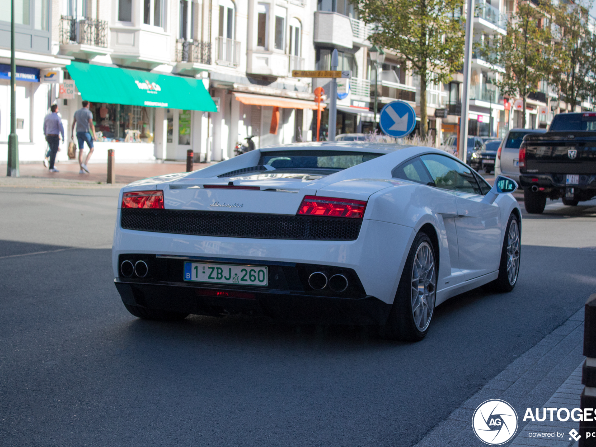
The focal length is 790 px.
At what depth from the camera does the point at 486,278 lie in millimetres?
6504

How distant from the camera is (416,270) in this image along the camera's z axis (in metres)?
5.00

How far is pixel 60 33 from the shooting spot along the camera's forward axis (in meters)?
26.9

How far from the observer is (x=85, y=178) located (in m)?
20.5

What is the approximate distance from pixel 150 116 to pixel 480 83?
41.5 m

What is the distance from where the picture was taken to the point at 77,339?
4.98m

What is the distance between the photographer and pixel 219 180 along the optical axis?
4.92 meters

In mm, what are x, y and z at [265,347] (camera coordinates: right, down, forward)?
(-201, 764, 4846)

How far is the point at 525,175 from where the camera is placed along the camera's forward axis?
48.8 feet

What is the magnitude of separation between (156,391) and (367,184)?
5.86 feet

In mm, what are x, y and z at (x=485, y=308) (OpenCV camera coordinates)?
(1514, 686, 6345)

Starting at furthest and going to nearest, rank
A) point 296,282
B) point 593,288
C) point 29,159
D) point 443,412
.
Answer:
point 29,159 → point 593,288 → point 296,282 → point 443,412

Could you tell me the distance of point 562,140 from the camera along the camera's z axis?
47.8 ft

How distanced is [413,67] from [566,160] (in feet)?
57.9

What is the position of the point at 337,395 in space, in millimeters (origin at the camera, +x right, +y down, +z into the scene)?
(199, 859, 3938)

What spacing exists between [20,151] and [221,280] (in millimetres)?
23207

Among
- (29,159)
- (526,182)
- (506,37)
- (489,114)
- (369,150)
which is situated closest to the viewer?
(369,150)

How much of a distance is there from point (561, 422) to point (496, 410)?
1.13 ft

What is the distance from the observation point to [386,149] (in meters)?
5.78

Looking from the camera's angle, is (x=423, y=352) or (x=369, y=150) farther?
(x=369, y=150)

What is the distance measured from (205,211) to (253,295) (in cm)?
59

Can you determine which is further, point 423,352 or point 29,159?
point 29,159

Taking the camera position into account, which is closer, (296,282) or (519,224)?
(296,282)
